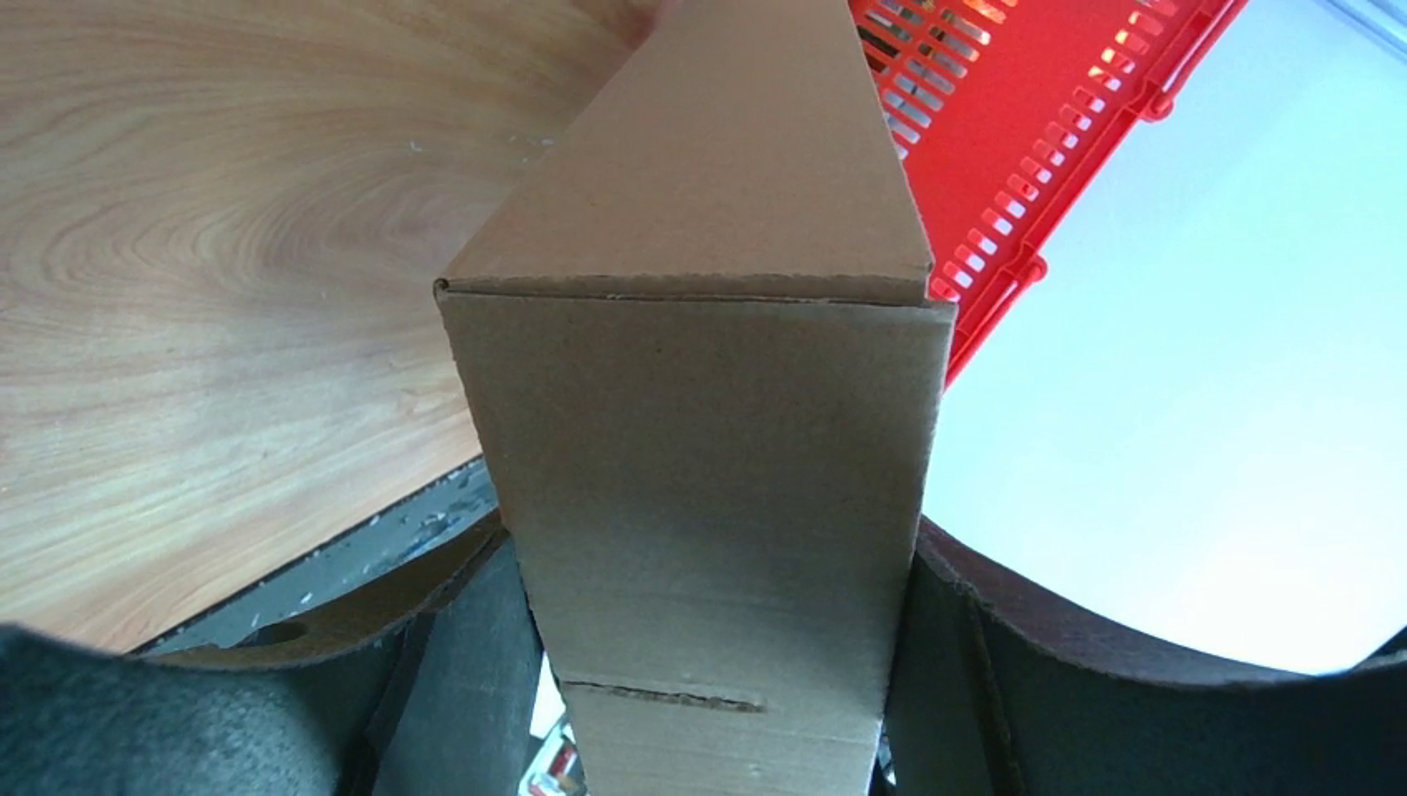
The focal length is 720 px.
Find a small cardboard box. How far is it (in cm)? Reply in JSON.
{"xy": [701, 335], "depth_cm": 8.1}
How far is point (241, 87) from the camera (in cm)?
14.5
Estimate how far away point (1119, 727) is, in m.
0.054
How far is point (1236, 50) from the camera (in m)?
0.764
